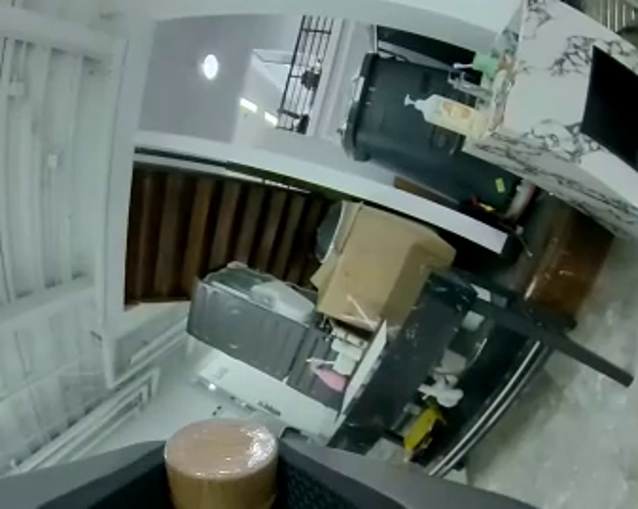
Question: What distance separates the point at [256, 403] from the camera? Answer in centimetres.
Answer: Roughly 328.1 cm

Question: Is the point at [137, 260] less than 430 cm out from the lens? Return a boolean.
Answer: True

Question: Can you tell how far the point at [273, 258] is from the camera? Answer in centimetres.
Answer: Roughly 331.9 cm

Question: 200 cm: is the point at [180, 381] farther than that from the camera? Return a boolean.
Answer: True

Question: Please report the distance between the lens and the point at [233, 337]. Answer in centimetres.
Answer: Roughly 187.9 cm

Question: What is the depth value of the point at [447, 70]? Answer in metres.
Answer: Roughly 1.388 m

